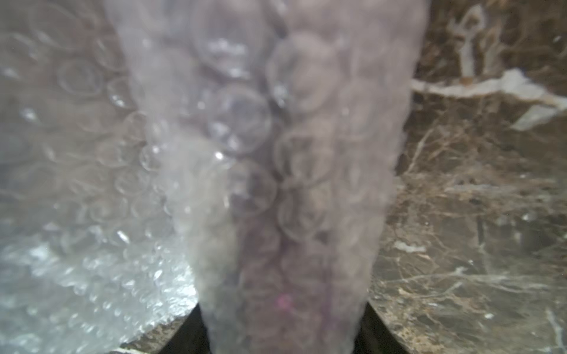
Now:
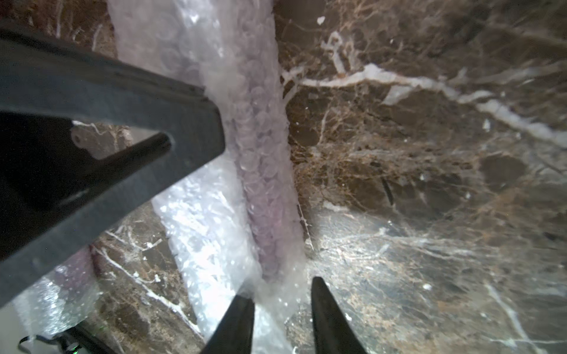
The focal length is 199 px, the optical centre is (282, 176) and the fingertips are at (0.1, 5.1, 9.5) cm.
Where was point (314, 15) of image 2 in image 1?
out of view
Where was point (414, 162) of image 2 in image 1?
[523, 200]
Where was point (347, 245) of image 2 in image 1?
[413, 285]
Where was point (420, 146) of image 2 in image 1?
[538, 183]
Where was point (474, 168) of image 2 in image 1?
out of view
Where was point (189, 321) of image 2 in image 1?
out of view
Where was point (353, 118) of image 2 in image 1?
[464, 143]
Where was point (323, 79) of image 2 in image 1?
[437, 82]
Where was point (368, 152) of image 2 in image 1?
[471, 187]
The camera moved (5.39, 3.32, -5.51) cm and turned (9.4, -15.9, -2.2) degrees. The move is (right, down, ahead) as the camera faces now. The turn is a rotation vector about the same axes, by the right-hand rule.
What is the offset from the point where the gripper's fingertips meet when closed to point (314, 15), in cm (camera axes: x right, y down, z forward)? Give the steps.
Match in image 1: out of view, so can't triangulate
Depth ≈ 10.9 cm
Right of the camera ≈ 1.8 cm
Down from the camera ≈ -8.3 cm
From the fingertips = (right, down, depth) - fingertips = (1.8, -8.3, 10.9) - (0.1, 5.1, 9.5) = (1.7, -13.4, 1.4) cm
Between the fingers? no
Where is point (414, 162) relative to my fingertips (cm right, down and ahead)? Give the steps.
Match in image 1: (523, 200)
Lens distortion: small
With the camera's turn undone = (523, 200) rotated by (-9.4, 15.9, 2.2) degrees = (758, 277)
Disparity in x = 758 - 414 = 344 px
Pixels from centre = 758 - 282 = 476 px
Depth = (focal length · move right - pixels from centre · move ahead) / disparity = (199 · 5.39 - 476 · (-5.51)) / 344 = (1072.61 - (-2622.76)) / 344 = 3695.37 / 344 = 10.7 cm
Right of the camera = (x - centre x) · depth / focal length = (414 - 282) · 10.7 / 199 = 7.1 cm
Down from the camera = (y - centre y) · depth / focal length = (162 - 176) · 10.7 / 199 = -0.8 cm
From the fingertips = (right, down, depth) - fingertips = (7.1, -0.8, 10.7) - (0.1, 5.1, 9.5) = (7.0, -5.9, 1.2) cm
Between the fingers? no
